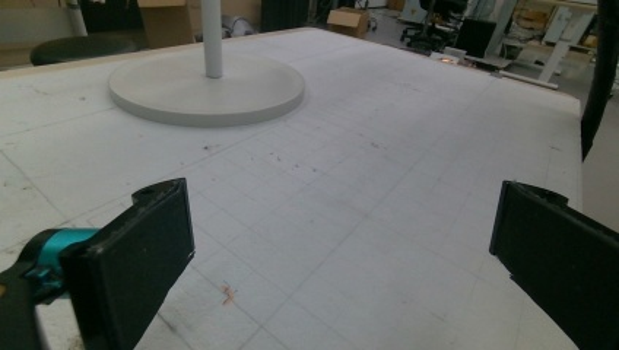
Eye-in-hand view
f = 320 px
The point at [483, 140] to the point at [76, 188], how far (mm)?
356 mm.
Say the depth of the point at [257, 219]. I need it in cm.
19.6 cm.
